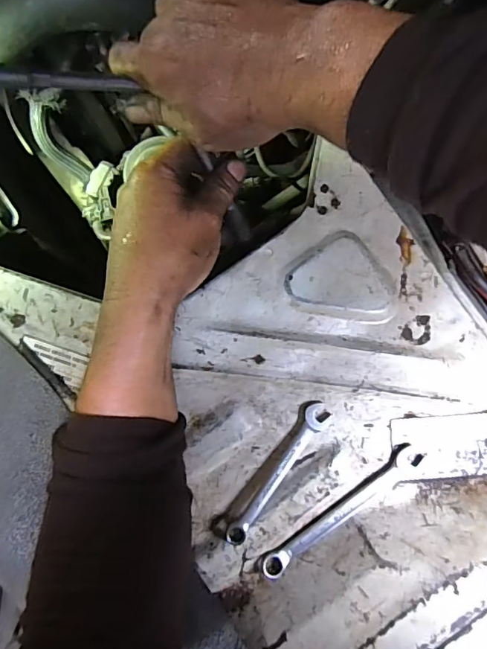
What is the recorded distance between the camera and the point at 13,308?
372 mm

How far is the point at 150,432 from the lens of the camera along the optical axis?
326mm

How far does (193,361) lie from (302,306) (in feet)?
0.319

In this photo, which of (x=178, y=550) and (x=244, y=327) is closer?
(x=178, y=550)

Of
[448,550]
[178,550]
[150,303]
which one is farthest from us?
[448,550]

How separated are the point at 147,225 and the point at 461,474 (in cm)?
32.1

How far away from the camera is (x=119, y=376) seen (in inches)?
12.10

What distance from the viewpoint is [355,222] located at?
15.79 inches

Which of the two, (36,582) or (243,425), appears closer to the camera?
(36,582)

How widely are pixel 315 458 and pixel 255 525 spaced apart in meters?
0.070

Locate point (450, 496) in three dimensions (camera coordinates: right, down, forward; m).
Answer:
(0.171, 0.142, 0.402)

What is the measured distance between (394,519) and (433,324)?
163 millimetres

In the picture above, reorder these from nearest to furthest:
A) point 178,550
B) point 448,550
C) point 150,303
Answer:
point 150,303
point 178,550
point 448,550

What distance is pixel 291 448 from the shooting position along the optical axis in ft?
1.297

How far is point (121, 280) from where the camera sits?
31.5cm

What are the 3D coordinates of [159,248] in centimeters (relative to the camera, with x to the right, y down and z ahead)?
(-5.4, -4.9, 31.2)

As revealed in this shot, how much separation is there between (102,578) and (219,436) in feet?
0.422

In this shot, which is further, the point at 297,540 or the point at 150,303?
the point at 297,540

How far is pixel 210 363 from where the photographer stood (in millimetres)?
382

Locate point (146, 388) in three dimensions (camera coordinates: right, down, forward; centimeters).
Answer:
(-6.3, 4.2, 31.9)

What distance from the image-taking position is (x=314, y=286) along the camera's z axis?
1.276 ft

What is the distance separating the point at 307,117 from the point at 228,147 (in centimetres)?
6.9

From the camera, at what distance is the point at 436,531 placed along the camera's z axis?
387 mm
